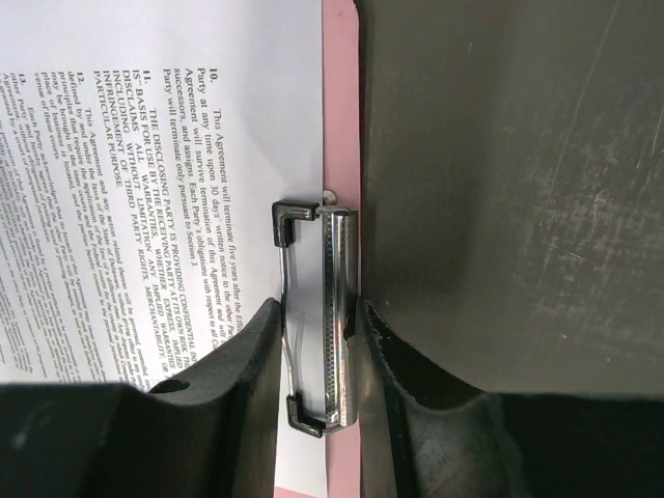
[request] What's the depth of pixel (303, 65) in this frame in inches?
[reply] The camera is separated from pixel (303, 65) by 5 inches.
[request] distance from camera to pixel (608, 256) in inches?
[reply] The depth at pixel (608, 256) is 5 inches.
[request] Out of pixel (220, 223) and pixel (554, 25), which is closer in?
[reply] Of pixel (554, 25) and pixel (220, 223), the one nearer the lens is pixel (554, 25).
